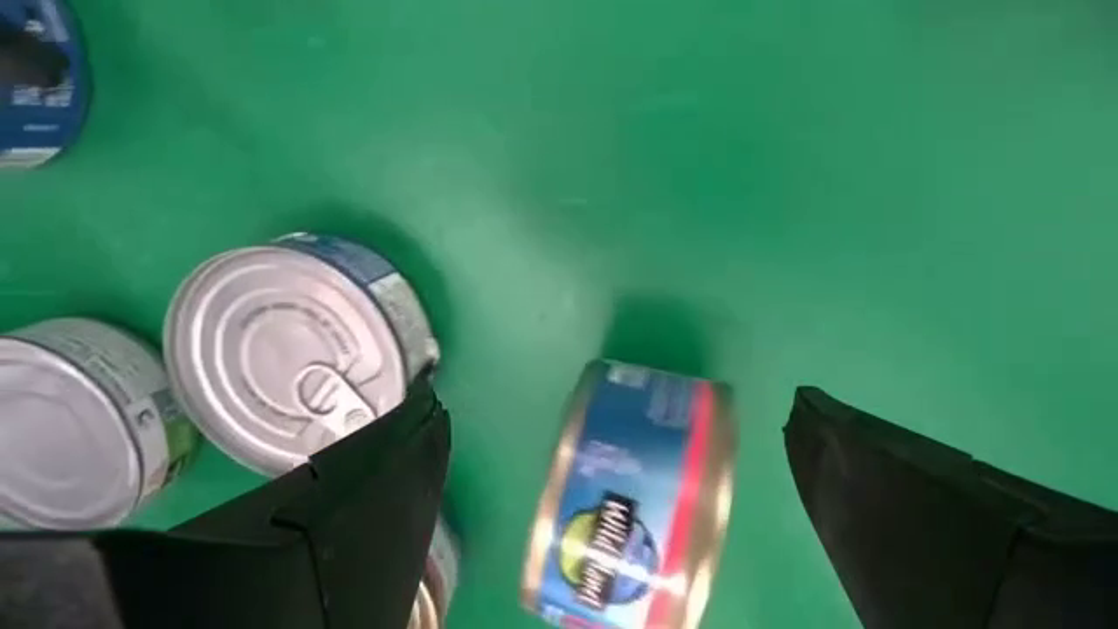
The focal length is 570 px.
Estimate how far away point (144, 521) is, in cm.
25.6
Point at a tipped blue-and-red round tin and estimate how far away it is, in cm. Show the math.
Position in the image: (628, 495)
Opposite edges: (546, 484), (727, 525)
Span in the image = √((727 - 546)² + (525 - 484)²) = 186 px
Actual span ≈ 4.5 cm
Distance = focal length · actual span / span in the image = 570 · 4.5 / 186 = 13.8 cm
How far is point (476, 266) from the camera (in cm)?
20.1
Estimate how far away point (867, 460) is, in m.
0.080
